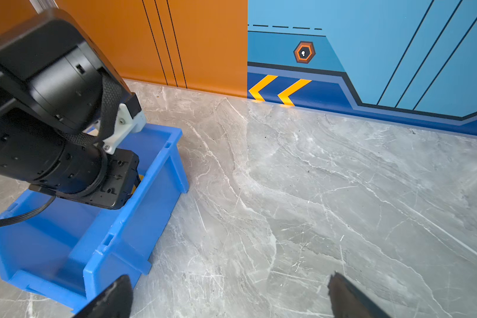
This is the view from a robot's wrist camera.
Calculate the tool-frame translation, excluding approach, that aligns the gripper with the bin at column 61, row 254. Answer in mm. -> Left by 252 mm and down by 152 mm
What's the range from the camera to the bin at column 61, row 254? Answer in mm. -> 298 mm
